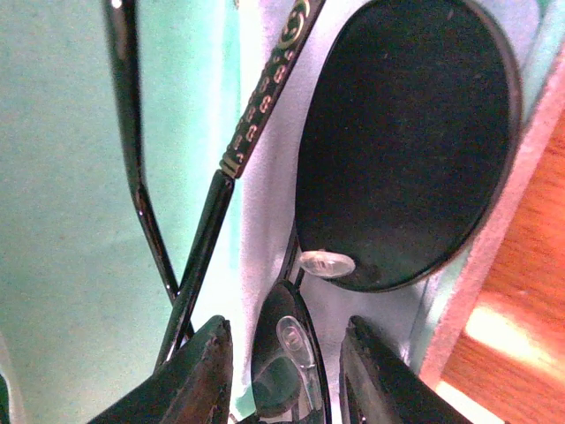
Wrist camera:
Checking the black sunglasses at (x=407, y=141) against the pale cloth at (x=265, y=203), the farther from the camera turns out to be the pale cloth.
